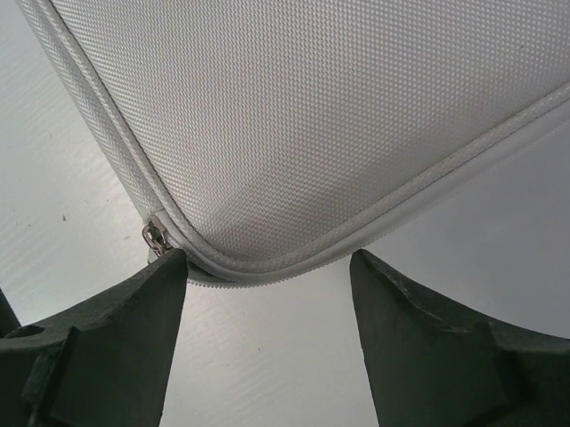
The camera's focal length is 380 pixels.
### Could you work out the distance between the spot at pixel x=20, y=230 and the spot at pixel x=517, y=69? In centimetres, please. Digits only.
29.0

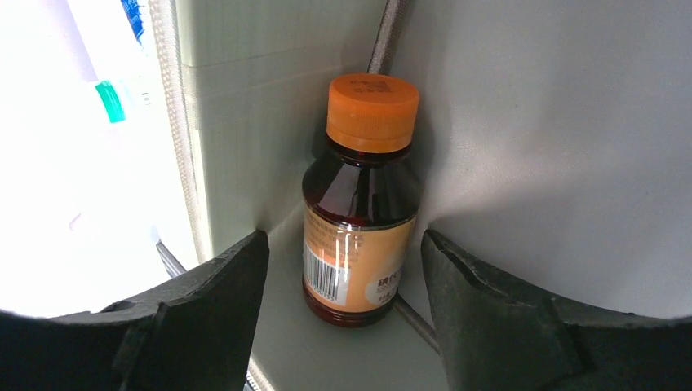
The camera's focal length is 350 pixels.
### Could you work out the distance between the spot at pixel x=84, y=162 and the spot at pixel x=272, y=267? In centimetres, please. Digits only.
66.0

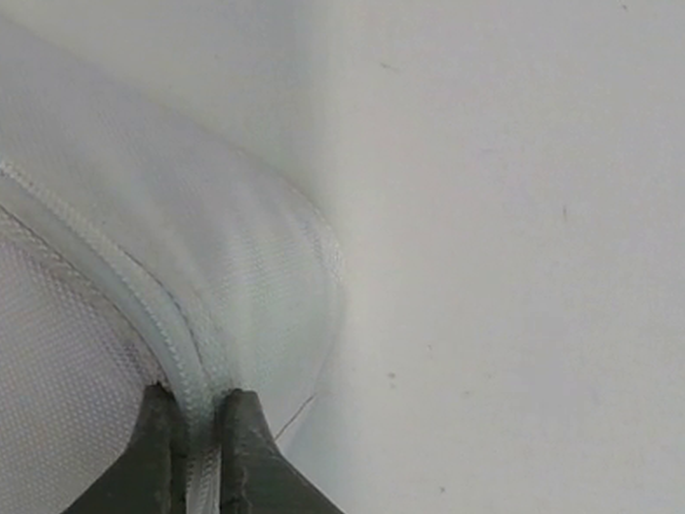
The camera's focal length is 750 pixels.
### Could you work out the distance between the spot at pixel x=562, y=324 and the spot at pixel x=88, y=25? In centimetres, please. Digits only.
15.8

